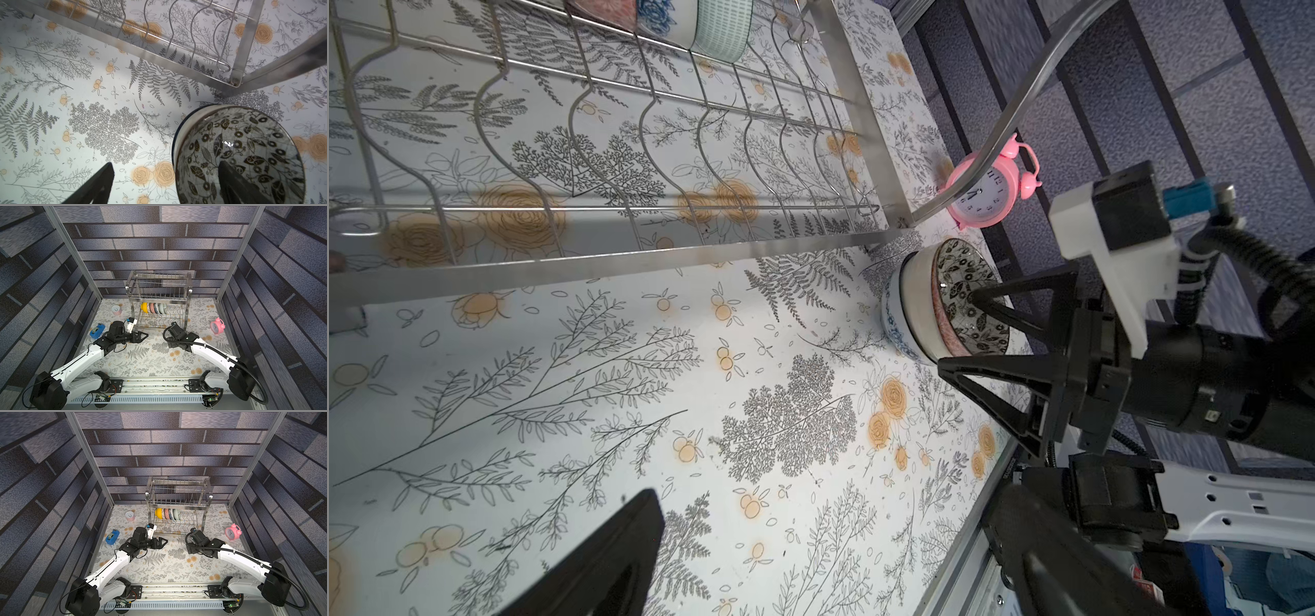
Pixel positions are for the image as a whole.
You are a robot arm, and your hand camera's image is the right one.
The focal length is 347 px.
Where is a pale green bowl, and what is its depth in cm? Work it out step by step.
Position in the image: (721, 26)
Endpoints: (697, 26), (749, 33)
Size in the image = √((749 − 697)² + (33 − 26)²) = 52 px
Physical size ≈ 3.5 cm
Depth = focal length × physical size / size in the image = 347 × 3.5 / 52 = 23.4 cm
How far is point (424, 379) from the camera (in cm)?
16.1
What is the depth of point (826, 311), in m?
0.335
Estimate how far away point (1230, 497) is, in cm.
31.7
